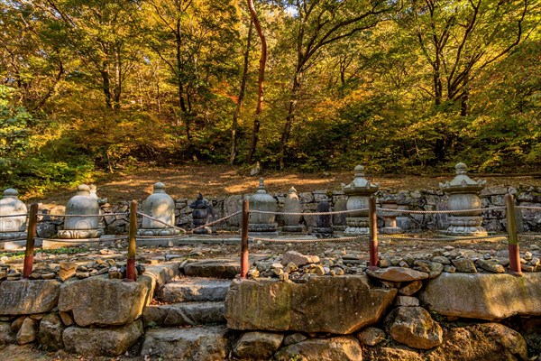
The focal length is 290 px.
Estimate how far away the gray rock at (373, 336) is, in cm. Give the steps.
Edges: (356, 336), (386, 336)
True size ≈ 34.8 cm
Size in pixels = 386 - 356 = 30 px
Depth = focal length * true size / size in pixels = 290 * 34.8 / 30 = 336.4 cm
